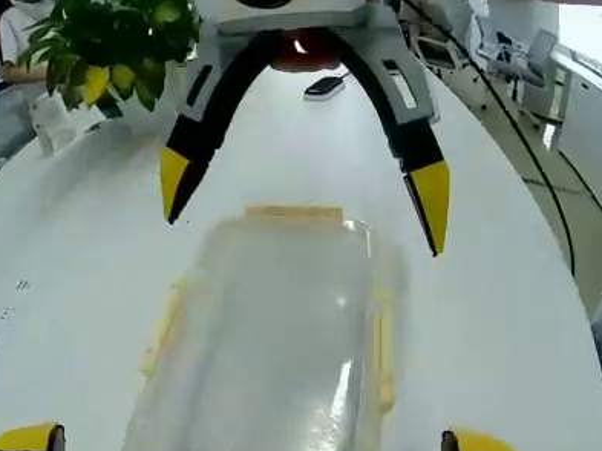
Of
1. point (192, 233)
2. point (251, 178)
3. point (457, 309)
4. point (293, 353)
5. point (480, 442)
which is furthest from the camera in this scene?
point (251, 178)

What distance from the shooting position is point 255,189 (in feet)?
1.185

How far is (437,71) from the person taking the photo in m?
2.368

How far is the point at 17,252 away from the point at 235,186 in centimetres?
32.8

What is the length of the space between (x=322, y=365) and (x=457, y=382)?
0.319 ft

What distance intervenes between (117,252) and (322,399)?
256 millimetres

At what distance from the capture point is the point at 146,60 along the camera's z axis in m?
0.399

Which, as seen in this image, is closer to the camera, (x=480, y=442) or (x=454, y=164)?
(x=480, y=442)

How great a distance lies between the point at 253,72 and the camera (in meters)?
0.169

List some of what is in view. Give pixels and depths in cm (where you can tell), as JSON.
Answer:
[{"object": "clear plastic container", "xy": [268, 364]}, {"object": "potted green plant", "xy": [115, 32], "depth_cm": 35.8}, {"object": "round white table", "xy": [0, 286], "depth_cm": 28.0}]

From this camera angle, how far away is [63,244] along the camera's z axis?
32.4 cm

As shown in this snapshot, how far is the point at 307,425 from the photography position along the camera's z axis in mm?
166

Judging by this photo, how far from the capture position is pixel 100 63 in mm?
358

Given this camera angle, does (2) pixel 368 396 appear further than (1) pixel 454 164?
No

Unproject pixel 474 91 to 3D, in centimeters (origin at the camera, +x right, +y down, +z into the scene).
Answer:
(174.9, -139.6, 271.7)

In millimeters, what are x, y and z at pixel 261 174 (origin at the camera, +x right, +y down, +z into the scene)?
(-46, -62, 385)

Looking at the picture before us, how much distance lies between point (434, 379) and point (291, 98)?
0.529 meters

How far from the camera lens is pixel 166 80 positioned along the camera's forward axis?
45.7 centimetres
